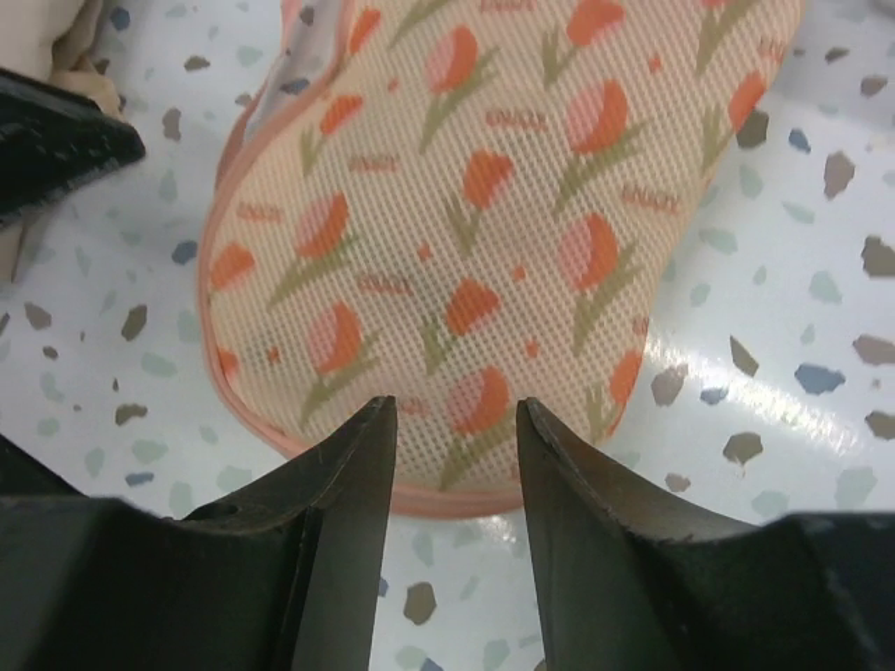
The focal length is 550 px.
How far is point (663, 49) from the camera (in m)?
0.202
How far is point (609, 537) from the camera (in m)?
0.062
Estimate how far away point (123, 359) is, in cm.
28.5
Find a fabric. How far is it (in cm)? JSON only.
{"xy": [445, 231], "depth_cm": 21.2}
